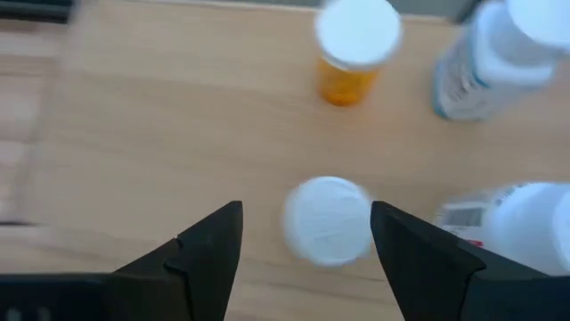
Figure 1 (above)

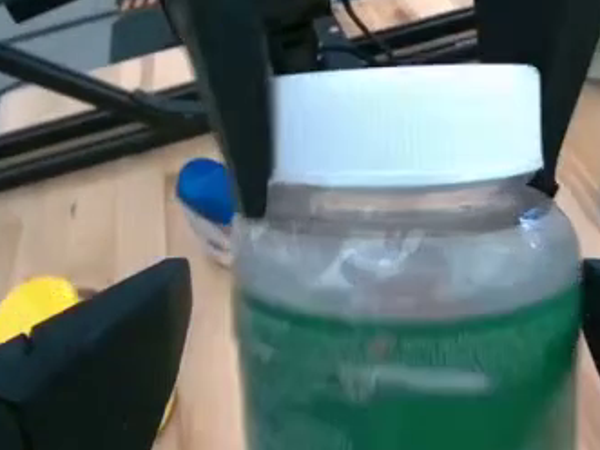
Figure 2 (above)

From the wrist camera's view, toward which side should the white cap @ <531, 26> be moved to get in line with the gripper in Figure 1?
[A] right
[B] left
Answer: [B]
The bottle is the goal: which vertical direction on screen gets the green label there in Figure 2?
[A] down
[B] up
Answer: [B]
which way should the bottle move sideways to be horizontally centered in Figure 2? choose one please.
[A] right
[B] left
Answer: [B]
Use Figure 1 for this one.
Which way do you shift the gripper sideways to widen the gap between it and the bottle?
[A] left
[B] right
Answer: [A]
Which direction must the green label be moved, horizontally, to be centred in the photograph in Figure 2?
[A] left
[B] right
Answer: [A]
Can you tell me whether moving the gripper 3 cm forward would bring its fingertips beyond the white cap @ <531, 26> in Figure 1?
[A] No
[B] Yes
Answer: [A]
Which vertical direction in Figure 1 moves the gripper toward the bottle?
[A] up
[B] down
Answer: [A]
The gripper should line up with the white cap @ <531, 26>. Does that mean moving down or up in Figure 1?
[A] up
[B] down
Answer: [A]
